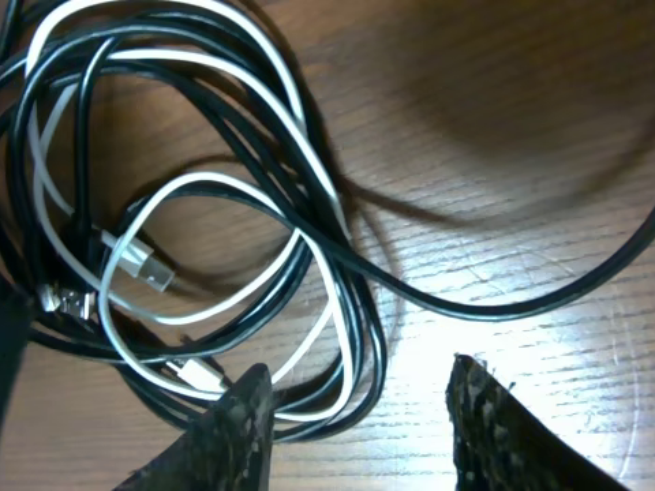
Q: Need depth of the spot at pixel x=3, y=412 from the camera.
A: 5.1 inches
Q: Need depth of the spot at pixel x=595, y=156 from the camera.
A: 4.9 inches
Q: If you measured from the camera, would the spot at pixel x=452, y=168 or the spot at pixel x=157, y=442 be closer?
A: the spot at pixel x=452, y=168
